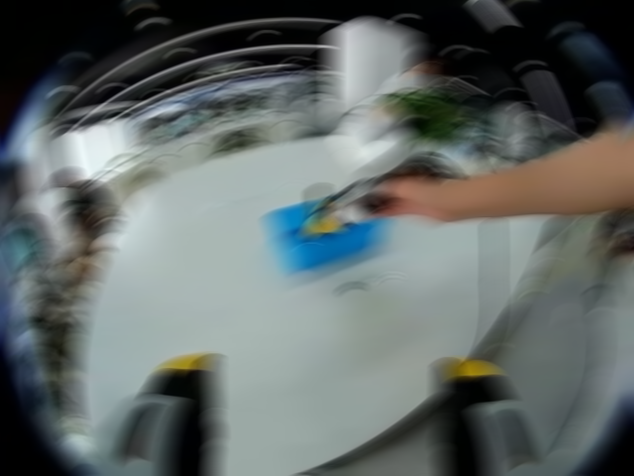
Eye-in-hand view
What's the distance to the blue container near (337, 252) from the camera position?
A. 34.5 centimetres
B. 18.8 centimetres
A. 34.5 centimetres
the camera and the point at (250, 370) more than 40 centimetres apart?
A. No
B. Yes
A. No
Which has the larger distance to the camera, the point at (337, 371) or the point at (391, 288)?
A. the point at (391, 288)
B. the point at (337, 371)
A. the point at (391, 288)
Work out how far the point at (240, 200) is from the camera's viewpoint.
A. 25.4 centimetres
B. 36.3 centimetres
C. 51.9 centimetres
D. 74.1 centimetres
C. 51.9 centimetres
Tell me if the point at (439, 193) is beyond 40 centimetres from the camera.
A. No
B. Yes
A. No
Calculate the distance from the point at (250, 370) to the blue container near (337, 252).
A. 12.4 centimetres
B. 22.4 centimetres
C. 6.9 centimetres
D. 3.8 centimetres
B. 22.4 centimetres
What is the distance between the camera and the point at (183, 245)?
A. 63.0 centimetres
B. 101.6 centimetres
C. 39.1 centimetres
C. 39.1 centimetres
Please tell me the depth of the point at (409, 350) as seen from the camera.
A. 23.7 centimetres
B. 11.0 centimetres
A. 23.7 centimetres
